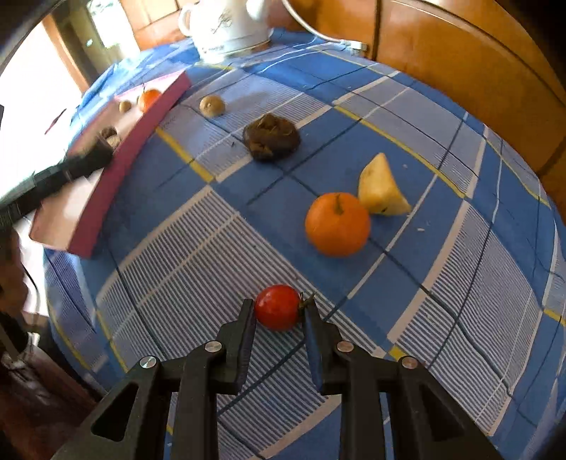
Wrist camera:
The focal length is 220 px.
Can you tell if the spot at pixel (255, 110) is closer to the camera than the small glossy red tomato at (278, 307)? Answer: no
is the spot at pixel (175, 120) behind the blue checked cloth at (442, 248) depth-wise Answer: yes
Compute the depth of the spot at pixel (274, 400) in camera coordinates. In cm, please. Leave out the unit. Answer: 11
